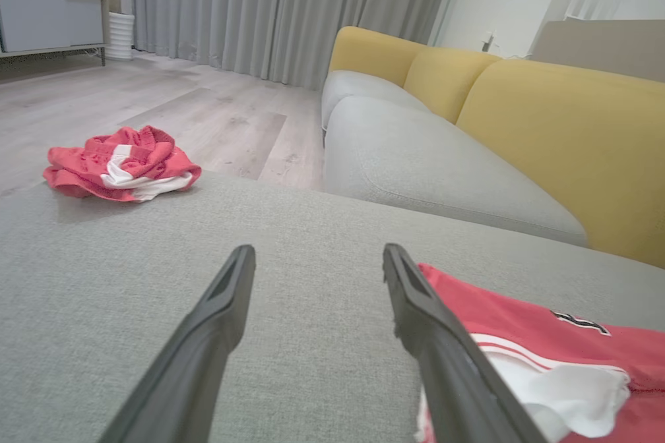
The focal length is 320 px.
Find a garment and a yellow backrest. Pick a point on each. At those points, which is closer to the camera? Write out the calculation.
Garment: at (130, 165), depth ≈ 35.1 cm
Yellow backrest: at (623, 142), depth ≈ 71.7 cm
Depths: 35.1 < 71.7
Closer: garment
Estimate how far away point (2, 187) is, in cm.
92.2
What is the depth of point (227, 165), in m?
1.38
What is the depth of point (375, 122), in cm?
104.0
